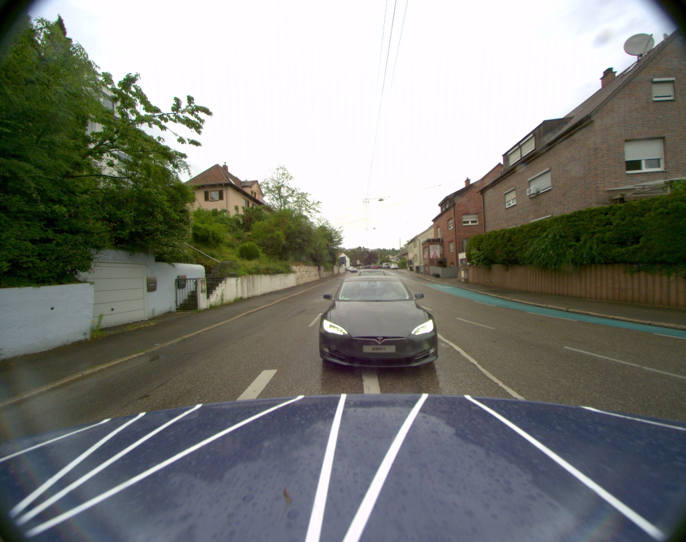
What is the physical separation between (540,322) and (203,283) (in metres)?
13.4

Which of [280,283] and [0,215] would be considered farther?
[280,283]

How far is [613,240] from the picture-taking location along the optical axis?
958 centimetres

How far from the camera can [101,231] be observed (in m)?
6.22

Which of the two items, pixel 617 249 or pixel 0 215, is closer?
pixel 0 215

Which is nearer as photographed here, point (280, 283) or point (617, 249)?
point (617, 249)

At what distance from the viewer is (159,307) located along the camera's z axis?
993cm

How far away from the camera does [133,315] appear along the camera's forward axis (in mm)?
8735

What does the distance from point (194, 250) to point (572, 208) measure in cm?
2143

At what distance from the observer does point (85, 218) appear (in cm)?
602

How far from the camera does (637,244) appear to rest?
9.39 meters

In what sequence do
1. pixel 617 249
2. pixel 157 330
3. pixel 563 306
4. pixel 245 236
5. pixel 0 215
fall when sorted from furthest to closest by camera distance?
pixel 245 236
pixel 617 249
pixel 563 306
pixel 157 330
pixel 0 215

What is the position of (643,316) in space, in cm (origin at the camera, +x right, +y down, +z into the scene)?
(991, 143, 798)

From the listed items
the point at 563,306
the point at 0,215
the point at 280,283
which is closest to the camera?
the point at 0,215

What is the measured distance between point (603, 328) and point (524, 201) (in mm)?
13117

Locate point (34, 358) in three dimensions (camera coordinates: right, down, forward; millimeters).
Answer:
(-6755, 1855, 5254)

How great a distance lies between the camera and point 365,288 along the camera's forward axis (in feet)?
17.7

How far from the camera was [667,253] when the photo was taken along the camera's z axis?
8411 mm

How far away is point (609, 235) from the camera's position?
974 cm

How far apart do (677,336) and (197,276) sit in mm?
17202

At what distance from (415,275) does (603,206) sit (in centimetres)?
2477

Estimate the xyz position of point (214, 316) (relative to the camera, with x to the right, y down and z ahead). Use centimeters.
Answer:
(-541, 179, 1005)

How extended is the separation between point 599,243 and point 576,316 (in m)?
3.84
